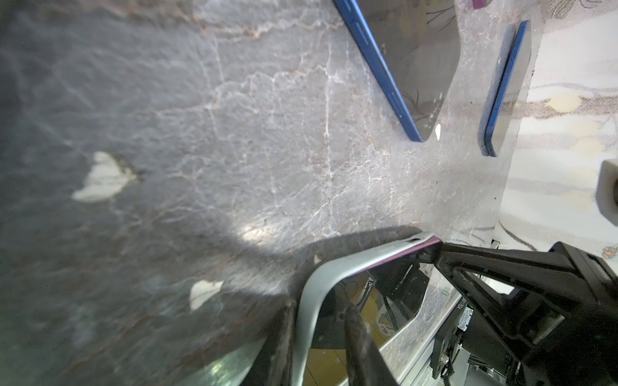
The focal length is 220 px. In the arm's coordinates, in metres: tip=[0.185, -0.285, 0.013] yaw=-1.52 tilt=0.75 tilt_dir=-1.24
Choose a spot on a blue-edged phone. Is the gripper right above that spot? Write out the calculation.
Blue-edged phone: pixel (520, 54)
Spot straight below the gripper: (314, 314)
Error right in the image ≈ 0.333 m
Error up in the image ≈ 0.153 m
Image right, in the arm's axes = (cos(yaw), sin(yaw)) = (cos(-1.52), sin(-1.52)) = (0.051, -0.999)
Image up, in the arm's axes = (-sin(yaw), cos(yaw)) = (0.999, 0.051)
Move = error right × image right + error up × image up = 0.333 × (0.051, -0.999) + 0.153 × (0.999, 0.051) = (0.170, -0.325) m
New position = tip + move = (0.185, -0.285) + (0.170, -0.325) = (0.355, -0.610) m
Distance to move = √(0.170² + (-0.325)²) = 0.367 m
Lined up (within 0.02 m)? 0.367 ≥ 0.02, so no
